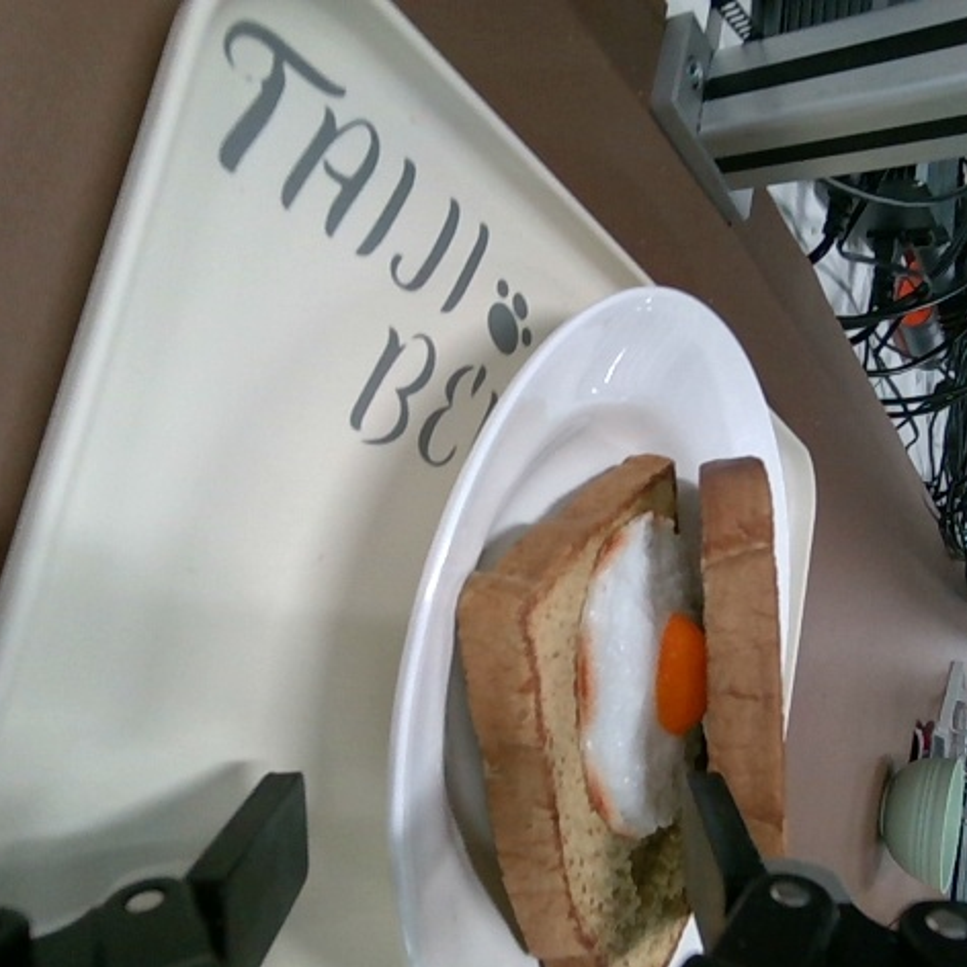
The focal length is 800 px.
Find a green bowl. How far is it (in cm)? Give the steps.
Pixel: (922, 793)
Edge pixels: (914, 876), (927, 758)
Size in pixels = sqrt((927 - 914)**2 + (876 - 758)**2) = 119 px
Physical size ~ 10.3 cm
Distance from the camera = focal length * physical size / size in pixels = 800 * 10.3 / 119 = 69.2 cm
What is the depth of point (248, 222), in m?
0.154
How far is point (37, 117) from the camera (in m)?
0.126
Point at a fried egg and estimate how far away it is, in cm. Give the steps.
Pixel: (642, 584)
Edge pixels: (619, 833), (647, 515)
Size in pixels = sqrt((647 - 619)**2 + (833 - 515)**2) = 319 px
Physical size ~ 8.7 cm
Distance from the camera = focal length * physical size / size in pixels = 800 * 8.7 / 319 = 21.8 cm
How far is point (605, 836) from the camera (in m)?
0.211
